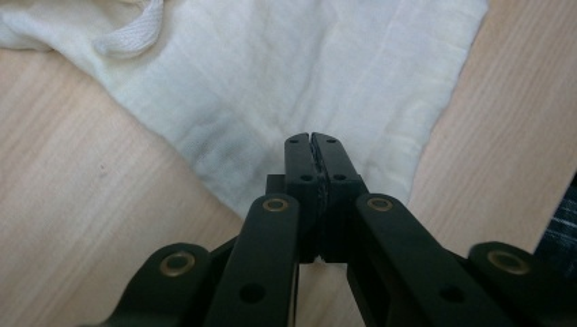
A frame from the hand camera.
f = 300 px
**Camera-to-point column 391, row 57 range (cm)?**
11.6 cm.

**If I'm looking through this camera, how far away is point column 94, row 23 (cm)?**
11.1 cm from the camera.

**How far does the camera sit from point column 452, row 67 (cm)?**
11.7 cm, roughly.

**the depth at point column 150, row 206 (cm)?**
Depth: 10.6 cm.

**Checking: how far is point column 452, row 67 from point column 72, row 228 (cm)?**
Best guess: 15.6 cm.

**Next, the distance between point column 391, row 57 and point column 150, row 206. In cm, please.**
It comes to 10.7 cm.

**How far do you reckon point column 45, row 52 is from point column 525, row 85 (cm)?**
I'd say 18.7 cm.

